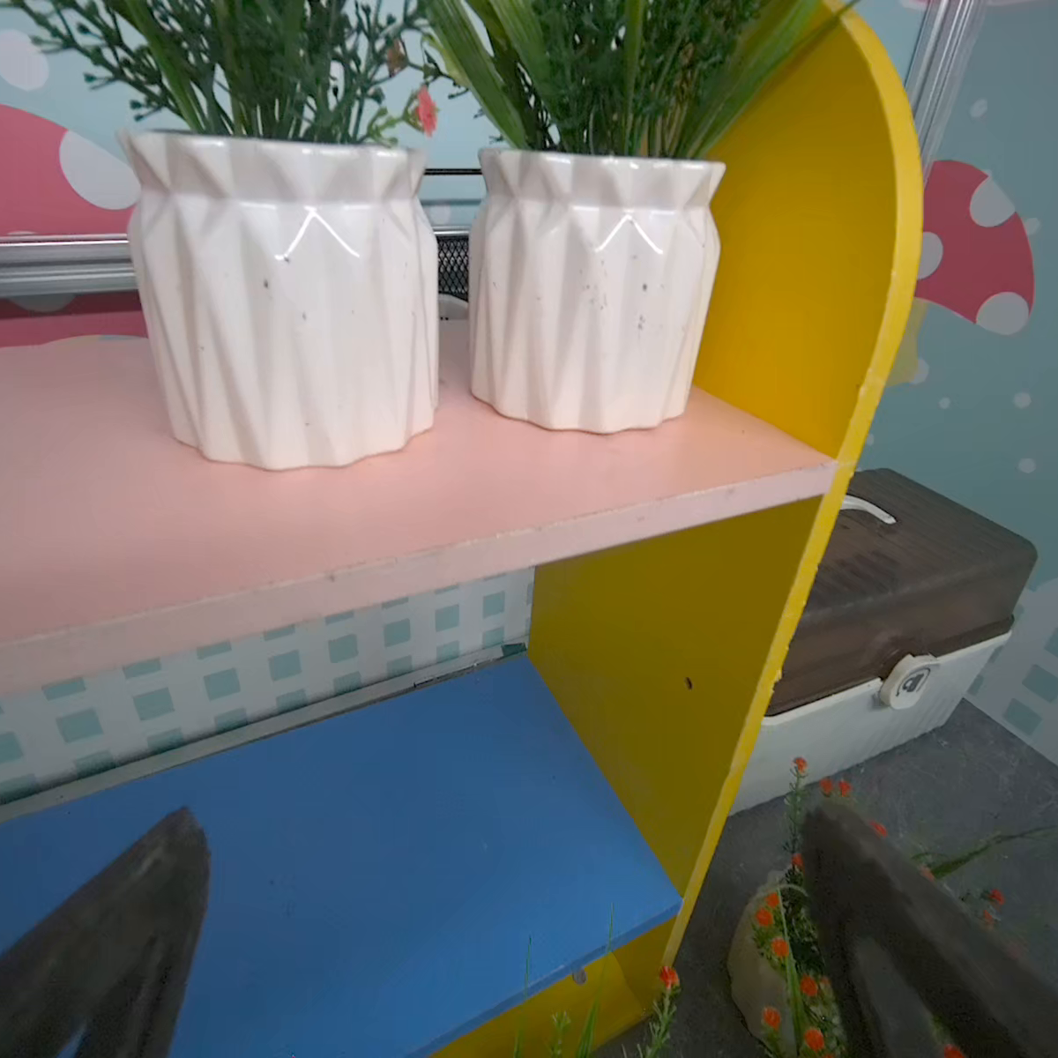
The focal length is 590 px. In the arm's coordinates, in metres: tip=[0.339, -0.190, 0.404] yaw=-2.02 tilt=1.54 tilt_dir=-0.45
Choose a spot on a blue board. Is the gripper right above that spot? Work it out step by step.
Blue board: at (419, 831)
Spot straight below the gripper: (501, 847)
Gap right in the picture ~ -0.040 m
Gap up in the picture ~ 0.170 m
Picture right, in the arm's axes = (cos(yaw), sin(yaw)) = (cos(-2.02), sin(-2.02)) = (-0.434, -0.901)
Picture up, in the arm's axes = (-sin(yaw), cos(yaw)) = (0.901, -0.434)
Move = gap right * picture right + gap up * picture up = -0.040 * (-0.434, -0.901) + 0.170 * (0.901, -0.434) = (0.171, -0.038) m
New position = tip + move = (0.339, -0.190) + (0.171, -0.038) = (0.510, -0.228) m
Distance to move = sqrt(0.171**2 + (-0.038)**2) = 0.175 m
Lined up (within 0.02 m)? 0.175 >= 0.02, so no
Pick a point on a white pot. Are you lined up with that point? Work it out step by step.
White pot: at (278, 236)
Spot straight below the gripper: (501, 847)
Gap right in the picture ~ -0.059 m
Gap up in the picture ~ 0.101 m
Picture right, in the arm's axes = (cos(yaw), sin(yaw)) = (cos(-2.02), sin(-2.02)) = (-0.434, -0.901)
Picture up, in the arm's axes = (-sin(yaw), cos(yaw)) = (0.901, -0.434)
Move = gap right * picture right + gap up * picture up = -0.059 * (-0.434, -0.901) + 0.101 * (0.901, -0.434) = (0.117, 0.009) m
New position = tip + move = (0.339, -0.190) + (0.117, 0.009) = (0.456, -0.181) m
Distance to move = sqrt(0.117**2 + 0.009**2) = 0.117 m
Lined up (within 0.02 m)? 0.117 >= 0.02, so no
